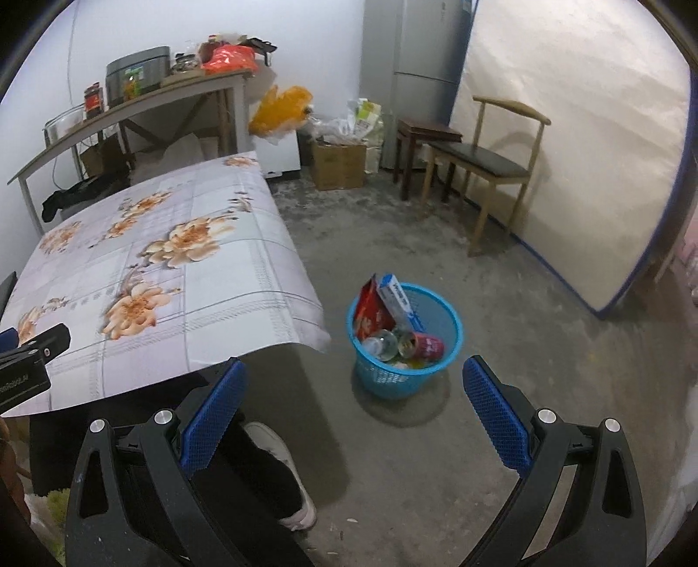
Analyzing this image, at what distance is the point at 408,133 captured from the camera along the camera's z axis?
3.856 feet

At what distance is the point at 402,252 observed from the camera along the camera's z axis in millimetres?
1072

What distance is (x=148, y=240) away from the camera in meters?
0.293

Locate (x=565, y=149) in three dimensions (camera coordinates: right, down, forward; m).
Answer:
(0.950, -0.628, 0.804)

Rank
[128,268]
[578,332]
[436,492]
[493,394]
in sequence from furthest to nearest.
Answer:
[578,332] > [436,492] > [128,268] > [493,394]

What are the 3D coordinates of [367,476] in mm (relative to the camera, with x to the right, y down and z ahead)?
(30, 423, 501)

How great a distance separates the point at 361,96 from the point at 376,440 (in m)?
2.156

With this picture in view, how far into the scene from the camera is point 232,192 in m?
0.389

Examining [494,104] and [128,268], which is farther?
[494,104]

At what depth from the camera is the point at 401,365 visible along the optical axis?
0.574 metres

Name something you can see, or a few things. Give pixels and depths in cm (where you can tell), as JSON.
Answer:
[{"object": "cardboard box", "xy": [338, 164], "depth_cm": 136.3}, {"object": "clear bottle", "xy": [382, 343]}, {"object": "wooden chair", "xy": [489, 162], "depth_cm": 89.8}, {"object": "fridge", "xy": [421, 57]}, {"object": "blue mesh waste basket", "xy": [396, 379]}, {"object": "red can", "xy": [425, 345], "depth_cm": 55.5}]

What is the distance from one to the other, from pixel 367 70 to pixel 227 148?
46.23 inches

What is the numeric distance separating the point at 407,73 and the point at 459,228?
1045mm

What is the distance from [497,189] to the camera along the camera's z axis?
1.239 metres

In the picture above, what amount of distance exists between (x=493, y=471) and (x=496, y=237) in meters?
1.095

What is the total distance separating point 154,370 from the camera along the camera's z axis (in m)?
0.164

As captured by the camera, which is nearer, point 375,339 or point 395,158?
point 375,339

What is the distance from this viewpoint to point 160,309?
209 millimetres
